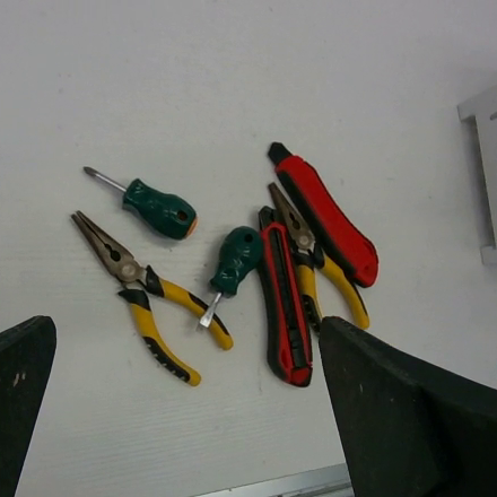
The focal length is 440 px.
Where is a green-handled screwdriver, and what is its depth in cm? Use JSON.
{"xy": [163, 211], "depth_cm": 33.8}
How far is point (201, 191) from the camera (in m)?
0.383
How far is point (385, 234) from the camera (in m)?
0.446
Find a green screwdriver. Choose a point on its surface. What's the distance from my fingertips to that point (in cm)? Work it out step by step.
Where the fingertips would meet: at (185, 326), depth ≈ 14.9 cm
Green screwdriver: at (241, 249), depth ≈ 35.7 cm
Ahead = object depth - fingertip depth = 35.7 - 14.9 = 20.8 cm
Right of the fingertips ≈ 3.7 cm
Down from the fingertips ≈ -3.9 cm
Straight-line distance = sqrt(ahead^2 + right^2 + down^2) = sqrt(20.8^2 + 3.7^2 + (-3.9)^2) = 21.5 cm
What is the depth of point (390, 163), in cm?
46.1
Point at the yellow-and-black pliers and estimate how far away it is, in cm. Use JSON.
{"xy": [113, 254], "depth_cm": 34.3}
